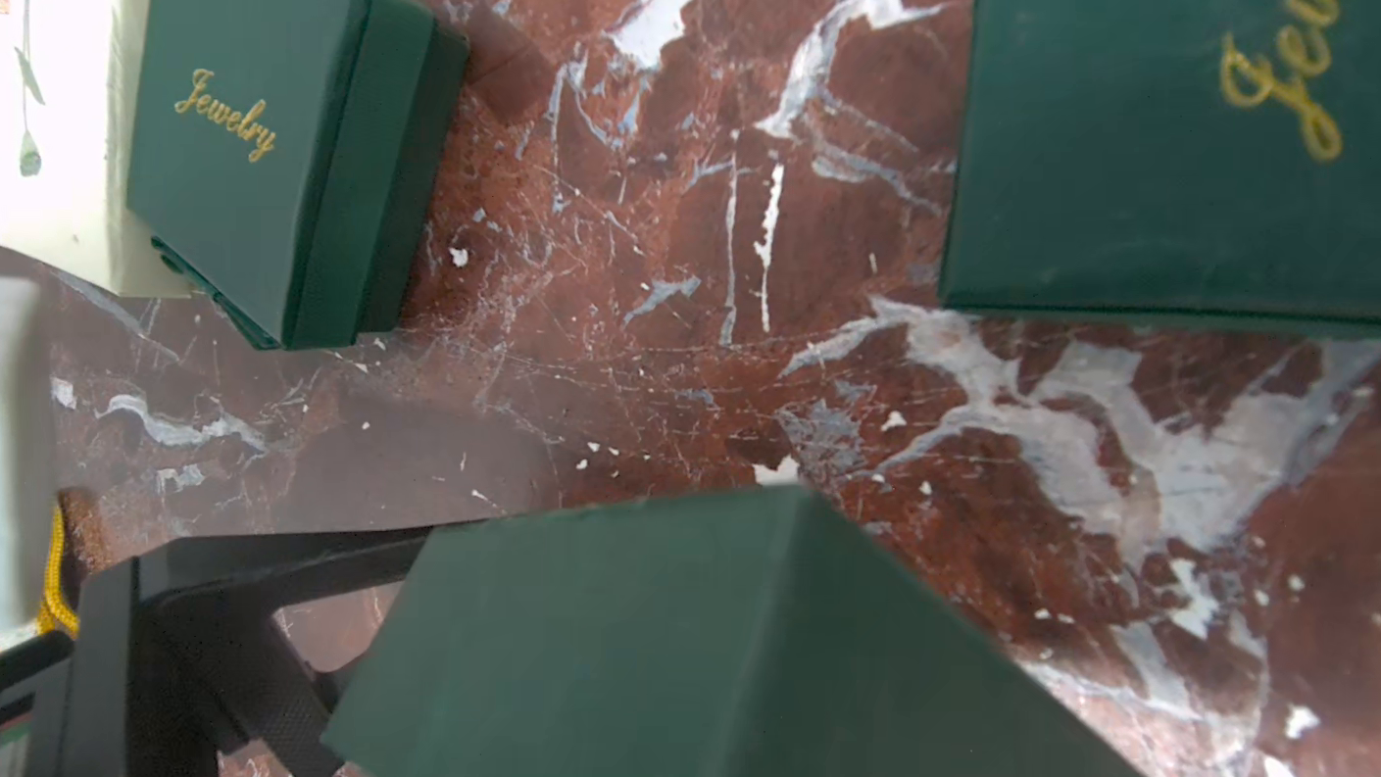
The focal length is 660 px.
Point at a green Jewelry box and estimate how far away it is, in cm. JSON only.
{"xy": [303, 73], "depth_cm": 15.4}
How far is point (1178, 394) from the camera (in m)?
0.113
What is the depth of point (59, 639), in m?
0.128
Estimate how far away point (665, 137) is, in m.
0.153
